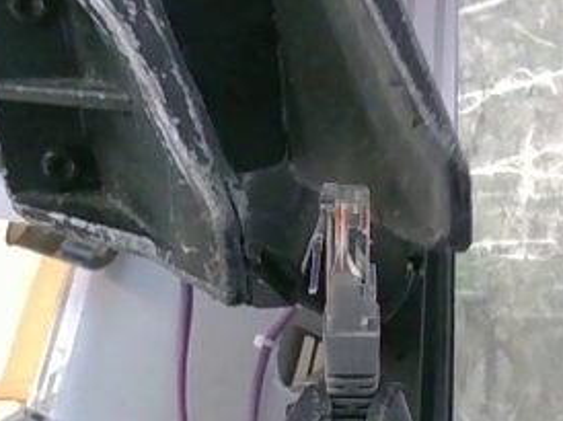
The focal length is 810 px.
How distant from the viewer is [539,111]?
17.59 inches

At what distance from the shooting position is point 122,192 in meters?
0.149

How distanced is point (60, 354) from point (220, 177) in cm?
80.3

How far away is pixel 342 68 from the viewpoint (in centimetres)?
14.4

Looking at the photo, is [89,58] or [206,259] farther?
[89,58]

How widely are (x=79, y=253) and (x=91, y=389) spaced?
146mm

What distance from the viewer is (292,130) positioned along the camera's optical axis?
18.3 centimetres

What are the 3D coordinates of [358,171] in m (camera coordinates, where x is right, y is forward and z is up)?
(0.014, 0.147, 0.007)

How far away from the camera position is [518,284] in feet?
1.300

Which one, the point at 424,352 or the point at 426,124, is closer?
the point at 426,124

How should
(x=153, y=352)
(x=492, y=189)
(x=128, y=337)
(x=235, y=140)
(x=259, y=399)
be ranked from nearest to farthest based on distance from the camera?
1. (x=235, y=140)
2. (x=492, y=189)
3. (x=259, y=399)
4. (x=153, y=352)
5. (x=128, y=337)

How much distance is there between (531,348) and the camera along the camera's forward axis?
37.0 centimetres

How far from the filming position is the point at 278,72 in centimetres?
18.2

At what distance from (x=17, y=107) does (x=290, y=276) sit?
23.6 centimetres

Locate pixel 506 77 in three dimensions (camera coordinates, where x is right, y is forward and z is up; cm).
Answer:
(13.6, 48.7, 8.0)

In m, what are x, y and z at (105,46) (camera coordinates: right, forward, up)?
(-0.028, 0.142, 0.027)

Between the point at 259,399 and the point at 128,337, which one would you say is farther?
the point at 128,337

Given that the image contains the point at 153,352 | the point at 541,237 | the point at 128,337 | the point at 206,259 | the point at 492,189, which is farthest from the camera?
the point at 128,337

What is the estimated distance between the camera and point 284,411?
1.622ft

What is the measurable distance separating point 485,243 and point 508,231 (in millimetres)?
15

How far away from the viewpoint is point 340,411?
4.90 inches

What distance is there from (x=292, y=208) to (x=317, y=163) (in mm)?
211

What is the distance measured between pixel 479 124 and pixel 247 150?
328 millimetres
